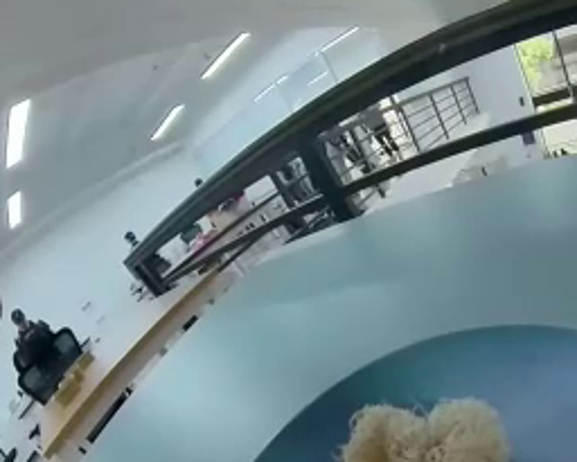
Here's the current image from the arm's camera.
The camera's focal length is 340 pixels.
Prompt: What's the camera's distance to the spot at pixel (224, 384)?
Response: 15.9 in

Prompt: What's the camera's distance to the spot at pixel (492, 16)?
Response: 21.6 in

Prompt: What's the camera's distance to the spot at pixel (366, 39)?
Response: 197.7 in

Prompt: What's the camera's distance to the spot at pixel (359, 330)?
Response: 12.4 in

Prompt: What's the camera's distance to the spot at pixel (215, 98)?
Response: 250.9 in

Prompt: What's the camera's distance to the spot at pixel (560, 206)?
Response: 11.3 in

